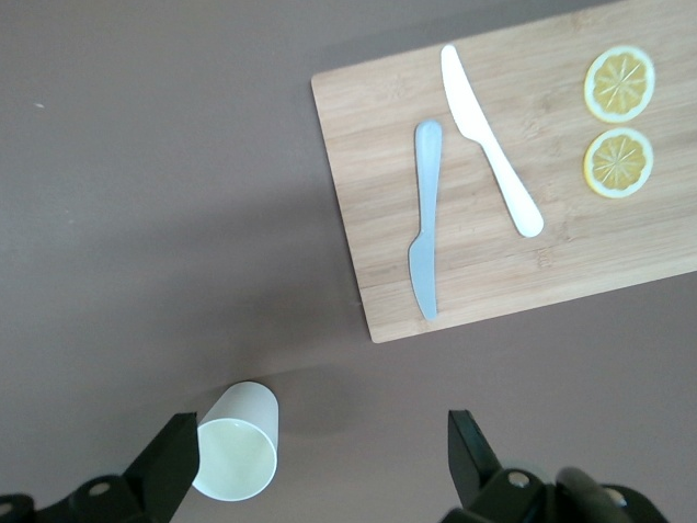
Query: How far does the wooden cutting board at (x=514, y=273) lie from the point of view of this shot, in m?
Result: 0.385 m.
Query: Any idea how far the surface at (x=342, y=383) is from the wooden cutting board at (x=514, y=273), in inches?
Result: 7.6 in.
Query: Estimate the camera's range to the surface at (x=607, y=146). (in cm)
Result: 36.3 cm.
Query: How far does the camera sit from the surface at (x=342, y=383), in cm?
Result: 41.6 cm.
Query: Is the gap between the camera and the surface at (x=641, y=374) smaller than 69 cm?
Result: Yes.
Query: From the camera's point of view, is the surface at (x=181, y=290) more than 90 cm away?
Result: No.
